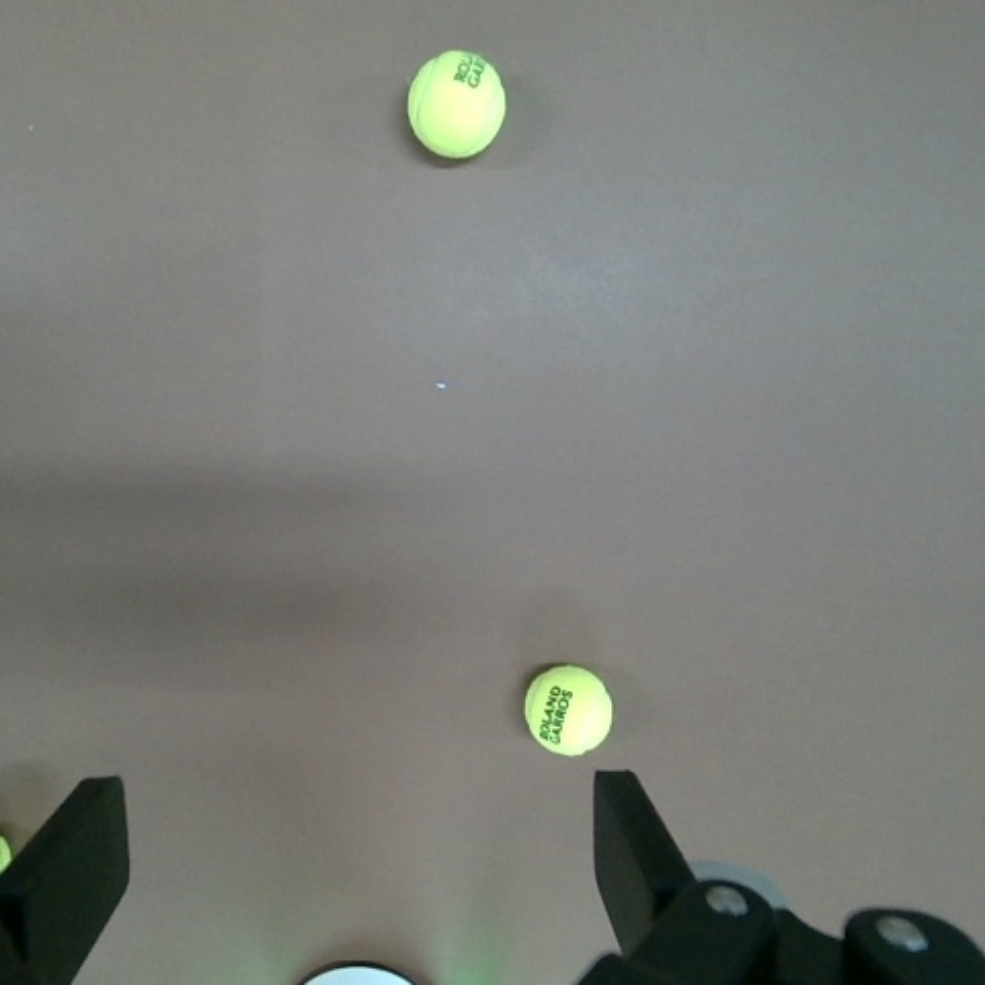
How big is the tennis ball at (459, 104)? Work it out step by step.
Real size ~ 6.5 cm
Opposite edges: (409, 104), (503, 104)
Size in pixels = 503 - 409 = 94 px
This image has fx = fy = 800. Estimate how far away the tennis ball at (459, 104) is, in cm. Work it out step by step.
Depth = focal length * real size / size in pixels = 800 * 6.5 / 94 = 55.3 cm
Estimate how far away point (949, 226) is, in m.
0.595
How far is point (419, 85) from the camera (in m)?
0.541
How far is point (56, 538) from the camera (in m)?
0.648
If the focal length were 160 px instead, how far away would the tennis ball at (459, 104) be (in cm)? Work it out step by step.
Depth = focal length * real size / size in pixels = 160 * 6.5 / 94 = 11.1 cm
